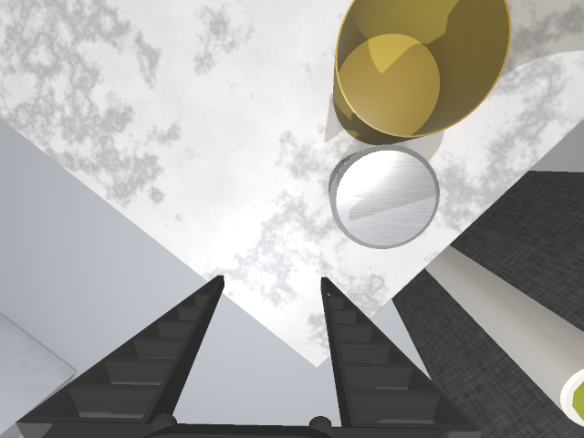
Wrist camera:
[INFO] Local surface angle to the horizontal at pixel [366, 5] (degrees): 89
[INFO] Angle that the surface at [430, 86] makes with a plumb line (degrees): 90
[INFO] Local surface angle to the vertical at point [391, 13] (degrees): 1
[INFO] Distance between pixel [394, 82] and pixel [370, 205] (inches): 6.1
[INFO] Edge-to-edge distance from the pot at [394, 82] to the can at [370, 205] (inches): 0.3
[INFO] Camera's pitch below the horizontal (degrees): 76
